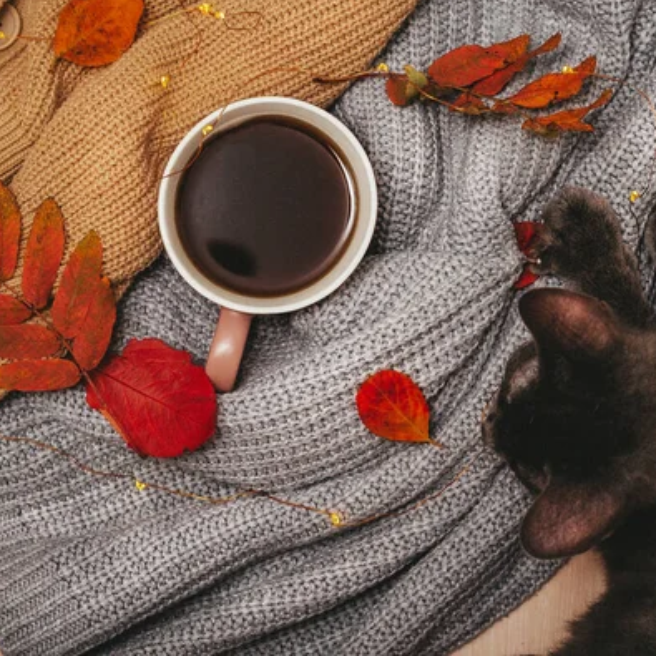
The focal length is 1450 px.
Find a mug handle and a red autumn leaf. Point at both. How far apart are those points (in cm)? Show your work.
Mug handle: pixel (228, 347), depth ≈ 60.2 cm
Red autumn leaf: pixel (155, 399), depth ≈ 61.0 cm
Gap in the image plane ≈ 3.8 cm
Depth gap = 61.0 - 60.2 = 0.8 cm
Total distance = sqrt(gap in the image plane^2 + depth gap^2) = sqrt(3.8^2 + 0.8^2) = 3.9 cm
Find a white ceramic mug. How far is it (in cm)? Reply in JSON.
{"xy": [271, 304], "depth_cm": 60.0}
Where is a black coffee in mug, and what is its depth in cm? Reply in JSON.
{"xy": [264, 208], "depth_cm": 61.6}
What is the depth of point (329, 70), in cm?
63.0
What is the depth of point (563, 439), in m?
0.575
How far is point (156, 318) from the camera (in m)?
0.637
